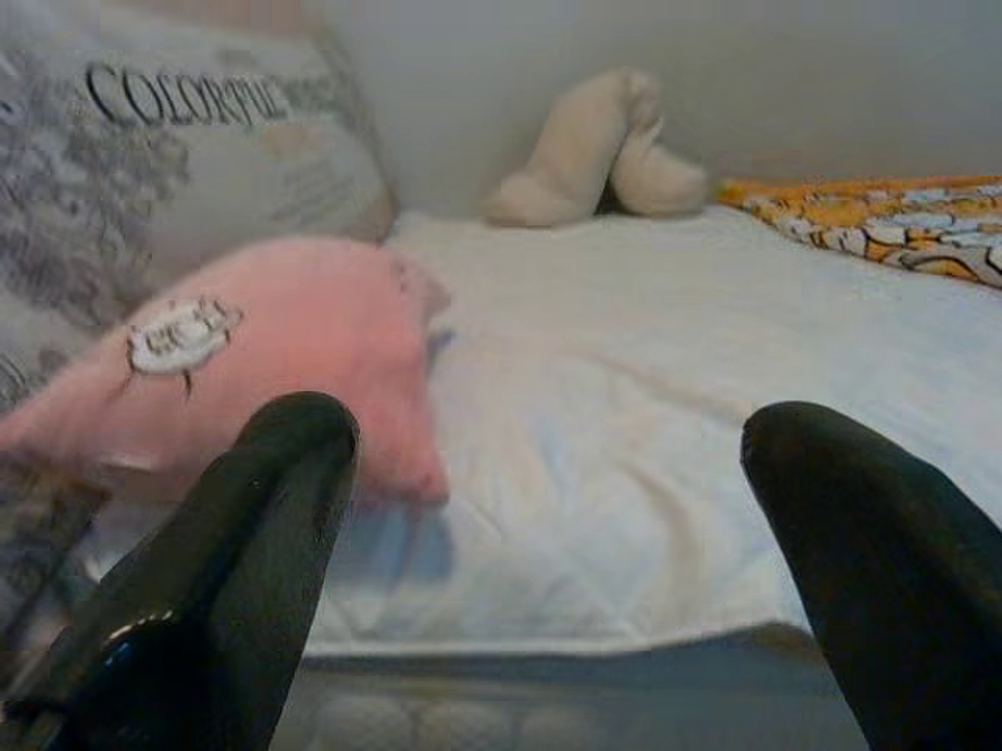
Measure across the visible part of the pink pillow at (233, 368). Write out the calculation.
Physical size ≈ 23.7 cm
Edges: (67, 367), (428, 371)
Apparent size = √((428 − 67)² + (371 − 367)²) = 361 px
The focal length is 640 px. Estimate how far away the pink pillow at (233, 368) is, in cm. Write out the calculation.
Depth = focal length × physical size ÷ apparent size = 640 × 23.7 ÷ 361 = 42.0 cm
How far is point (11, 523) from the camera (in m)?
0.39
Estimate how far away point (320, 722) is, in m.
0.40
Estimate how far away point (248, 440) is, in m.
0.08
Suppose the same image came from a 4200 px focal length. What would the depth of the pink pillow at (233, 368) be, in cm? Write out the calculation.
Depth = focal length × physical size ÷ apparent size = 4200 × 23.7 ÷ 361 = 275.7 cm
